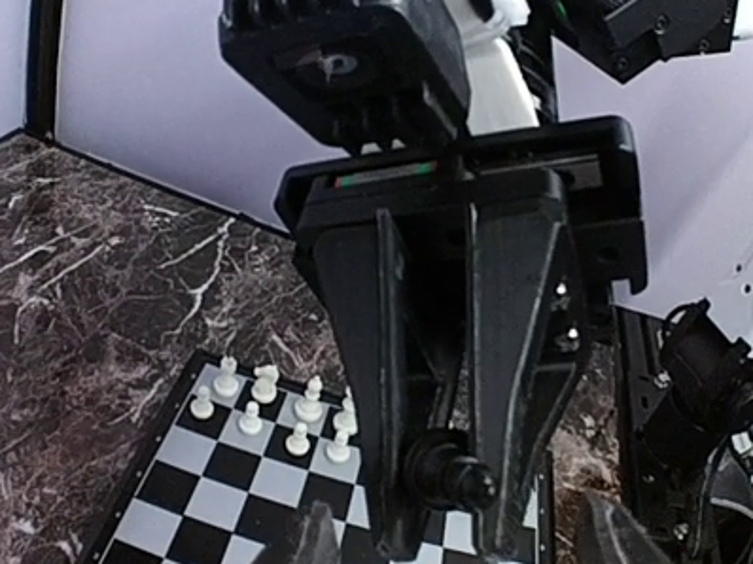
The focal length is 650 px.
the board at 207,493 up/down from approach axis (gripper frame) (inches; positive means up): -8.9
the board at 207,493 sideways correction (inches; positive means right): -5.8
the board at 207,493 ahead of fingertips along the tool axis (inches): 7.1
